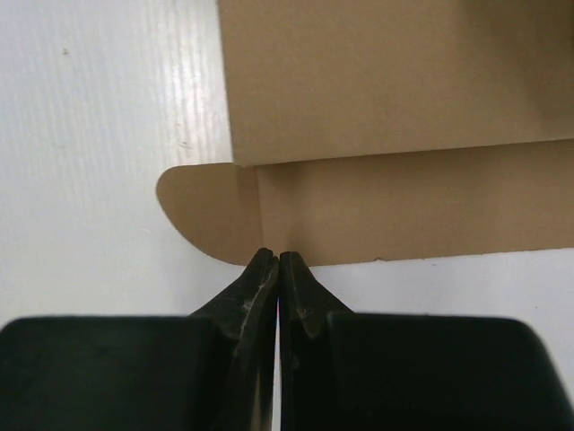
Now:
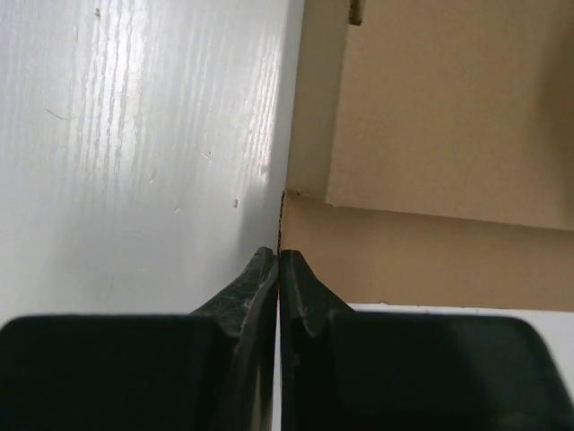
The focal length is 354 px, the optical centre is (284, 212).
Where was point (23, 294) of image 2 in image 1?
[75, 294]
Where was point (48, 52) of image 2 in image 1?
[40, 97]
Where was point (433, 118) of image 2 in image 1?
[342, 46]
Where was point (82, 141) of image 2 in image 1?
[82, 162]
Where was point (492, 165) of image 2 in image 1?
[432, 75]
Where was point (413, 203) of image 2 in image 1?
[342, 141]
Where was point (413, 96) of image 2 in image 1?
[312, 30]
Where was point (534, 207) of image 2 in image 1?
[504, 109]
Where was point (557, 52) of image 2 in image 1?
out of view
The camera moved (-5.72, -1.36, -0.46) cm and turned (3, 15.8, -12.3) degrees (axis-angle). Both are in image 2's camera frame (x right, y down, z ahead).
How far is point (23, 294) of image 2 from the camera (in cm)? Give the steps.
Match in image 1: (75, 294)
Lens distortion: small
Without the rotation = (75, 294) rotated by (-3, -15.8, 12.3) degrees = (-111, 266)
Shift in x = -111 - 23 = -134 px
Pixels from centre = -111 - 284 = -395 px
Depth = (focal length · move right - pixels from centre · move ahead) / shift = (354 · (-5.72) - (-395) · (-0.46)) / (-134) = (-2024.88 - 181.7) / (-134) = -2206.58 / (-134) = 16.5 cm
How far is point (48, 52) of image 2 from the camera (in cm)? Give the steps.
Match in image 1: (40, 97)
Lens distortion: small
Without the rotation = (40, 97) rotated by (-3, -15.8, 12.3) degrees = (-93, 16)
Shift in x = -93 - 48 = -141 px
Pixels from centre = -93 - 284 = -377 px
Depth = (focal length · move right - pixels from centre · move ahead) / shift = (354 · (-5.72) - (-377) · (-0.46)) / (-141) = (-2024.88 - 173.42) / (-141) = -2198.3 / (-141) = 15.6 cm
